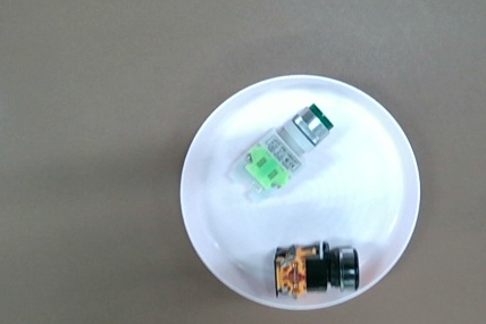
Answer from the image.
(1) Measure the width of the plate from the image. Tell me briefly.
Solution: Roughly 18.3 cm.
(2) Let me know the depth of the plate. Tell me briefly.
Solution: About 35.8 cm from the camera.
